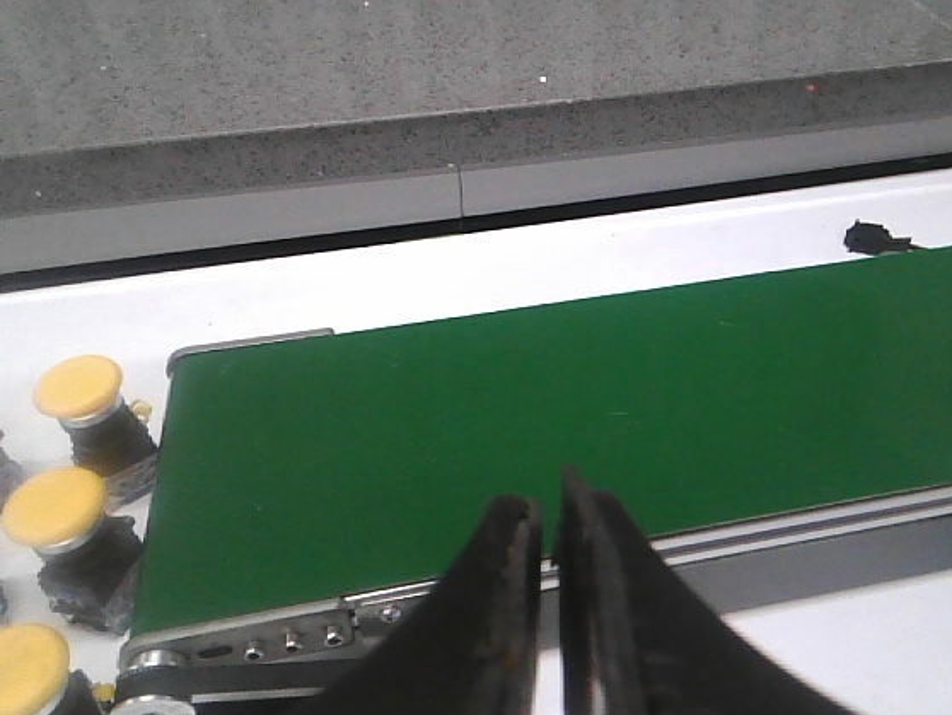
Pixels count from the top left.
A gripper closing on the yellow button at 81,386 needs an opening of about 3.7 cm.
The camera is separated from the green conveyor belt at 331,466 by 36.0 cm.
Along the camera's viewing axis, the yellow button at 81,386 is 39.0 cm out.
